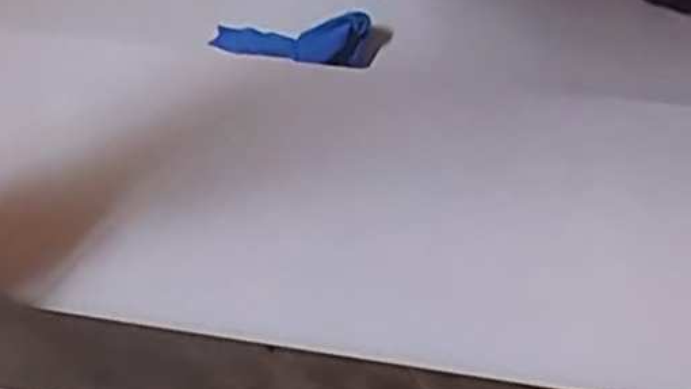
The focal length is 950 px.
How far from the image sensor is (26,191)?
64.4 centimetres

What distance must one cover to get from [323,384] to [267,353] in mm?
36

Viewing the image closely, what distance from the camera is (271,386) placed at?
0.54m

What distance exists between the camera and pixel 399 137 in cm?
72.7

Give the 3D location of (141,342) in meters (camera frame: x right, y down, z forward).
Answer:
(-0.119, 0.085, 0.557)

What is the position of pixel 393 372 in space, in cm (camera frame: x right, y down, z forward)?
(2.6, 9.8, 55.4)

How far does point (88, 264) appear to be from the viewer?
2.046 ft

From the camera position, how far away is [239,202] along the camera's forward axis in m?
0.68

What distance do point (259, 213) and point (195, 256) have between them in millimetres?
57

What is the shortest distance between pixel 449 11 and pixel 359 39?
0.10 m

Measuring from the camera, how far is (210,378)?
0.54 metres

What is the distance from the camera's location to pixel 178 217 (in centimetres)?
66.4

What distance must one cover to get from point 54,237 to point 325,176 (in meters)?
0.20

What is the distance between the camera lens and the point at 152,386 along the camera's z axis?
1.779ft

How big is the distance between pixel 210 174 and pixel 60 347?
175 millimetres

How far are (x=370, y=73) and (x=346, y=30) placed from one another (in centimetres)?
3.9

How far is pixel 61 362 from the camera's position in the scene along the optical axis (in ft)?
1.81

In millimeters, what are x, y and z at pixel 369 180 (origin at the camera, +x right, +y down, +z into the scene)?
(17, -11, 713)
